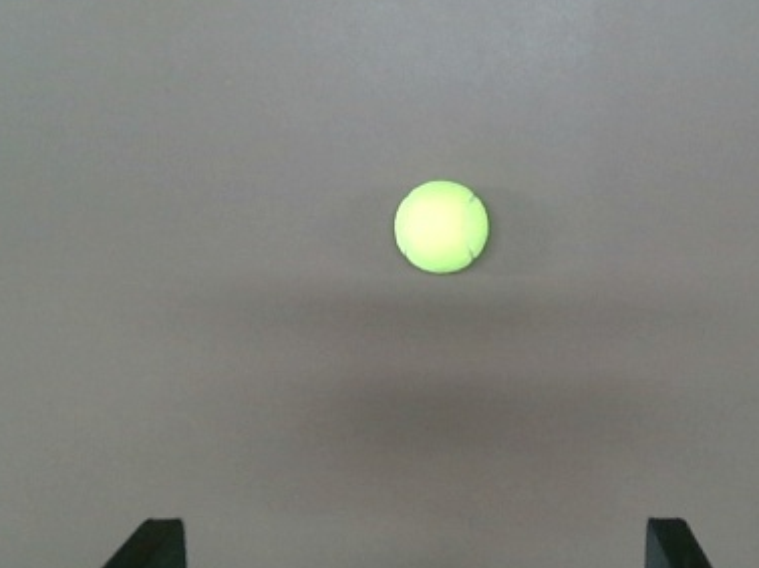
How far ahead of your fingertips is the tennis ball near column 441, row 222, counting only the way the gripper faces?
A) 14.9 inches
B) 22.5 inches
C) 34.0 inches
A

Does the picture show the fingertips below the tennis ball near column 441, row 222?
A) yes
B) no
A

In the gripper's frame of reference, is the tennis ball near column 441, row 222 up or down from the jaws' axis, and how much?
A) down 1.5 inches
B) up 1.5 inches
B

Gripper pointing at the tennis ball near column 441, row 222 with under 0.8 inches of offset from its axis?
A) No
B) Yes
A

